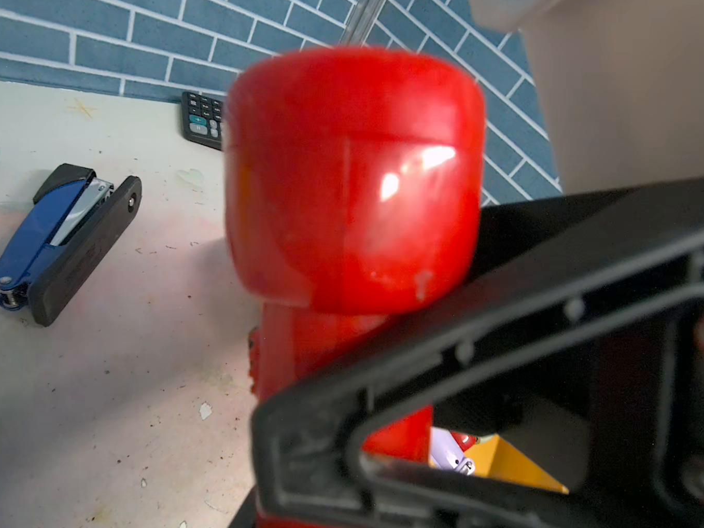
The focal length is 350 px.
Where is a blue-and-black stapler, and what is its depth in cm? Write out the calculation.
Pixel: (75, 222)
Opposite edges: (5, 309), (103, 180)
Apparent size = sqrt((103 - 5)^2 + (309 - 180)^2) = 162 px
True size ≈ 12.2 cm
Distance = focal length * true size / apparent size = 350 * 12.2 / 162 = 26.4 cm
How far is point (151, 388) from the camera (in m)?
0.26
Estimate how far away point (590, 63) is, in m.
0.07
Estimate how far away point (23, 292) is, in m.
0.23
